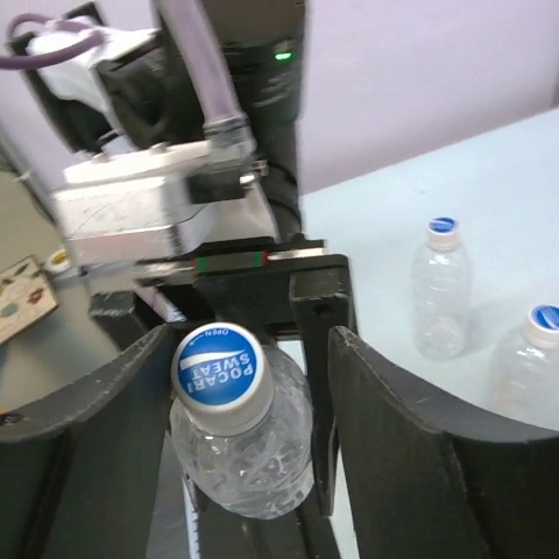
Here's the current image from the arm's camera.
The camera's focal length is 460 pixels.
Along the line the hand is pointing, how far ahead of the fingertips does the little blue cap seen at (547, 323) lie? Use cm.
roughly 11.6 centimetres

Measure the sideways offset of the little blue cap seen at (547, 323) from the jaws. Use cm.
right 23.1 centimetres

